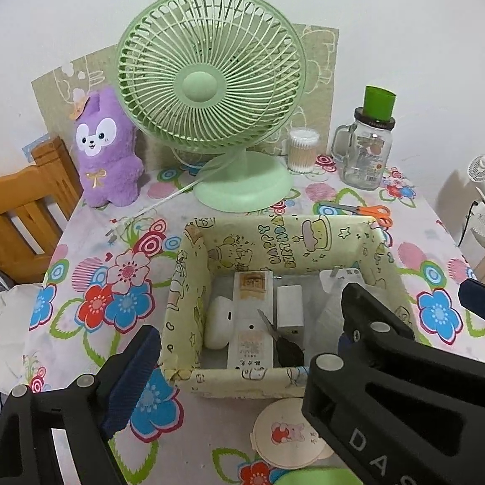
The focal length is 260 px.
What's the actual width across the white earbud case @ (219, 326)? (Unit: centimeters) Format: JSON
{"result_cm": 2.7}
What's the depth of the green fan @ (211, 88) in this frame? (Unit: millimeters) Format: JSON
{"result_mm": 214}
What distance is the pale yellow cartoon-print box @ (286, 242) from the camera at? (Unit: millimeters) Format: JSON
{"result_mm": 270}
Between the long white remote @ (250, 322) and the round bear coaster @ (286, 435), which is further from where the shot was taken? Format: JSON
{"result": "long white remote"}
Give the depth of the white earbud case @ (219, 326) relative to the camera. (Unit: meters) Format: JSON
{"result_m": 0.237}
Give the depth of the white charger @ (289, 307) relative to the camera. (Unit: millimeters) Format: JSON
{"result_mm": 248}
